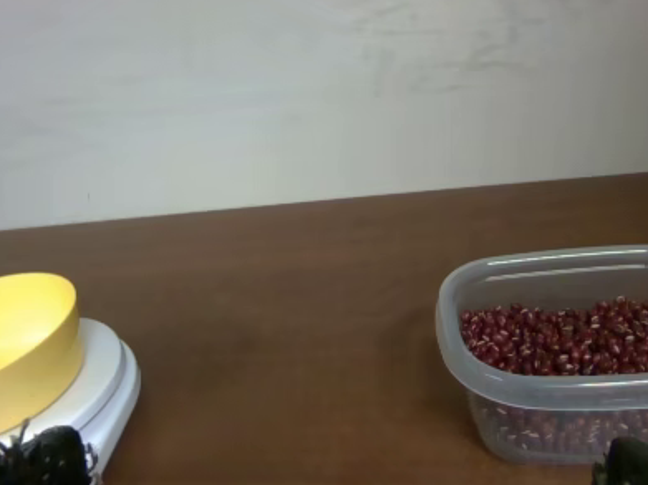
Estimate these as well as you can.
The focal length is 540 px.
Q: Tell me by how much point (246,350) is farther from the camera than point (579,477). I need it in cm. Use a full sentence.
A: Relative to point (579,477), point (246,350) is further back by 13.8 cm.
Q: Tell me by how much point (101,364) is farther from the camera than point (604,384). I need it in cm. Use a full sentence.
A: Relative to point (604,384), point (101,364) is further back by 12.5 cm.
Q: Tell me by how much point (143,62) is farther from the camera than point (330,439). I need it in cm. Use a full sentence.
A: Relative to point (330,439), point (143,62) is further back by 26.5 cm.
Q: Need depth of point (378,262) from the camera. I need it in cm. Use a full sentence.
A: The depth at point (378,262) is 49.1 cm.
